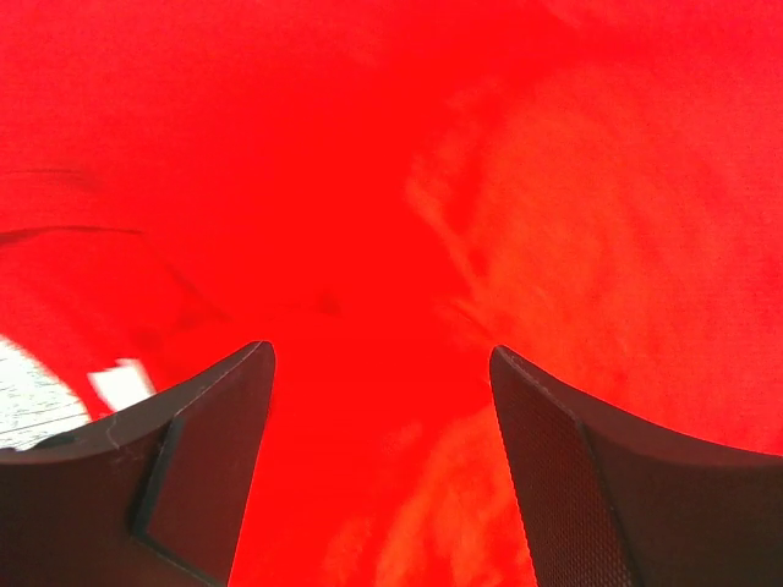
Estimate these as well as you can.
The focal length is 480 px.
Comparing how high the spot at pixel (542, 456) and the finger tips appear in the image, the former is lower.
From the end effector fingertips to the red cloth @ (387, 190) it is 2.8 in.
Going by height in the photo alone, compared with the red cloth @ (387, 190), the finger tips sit lower.
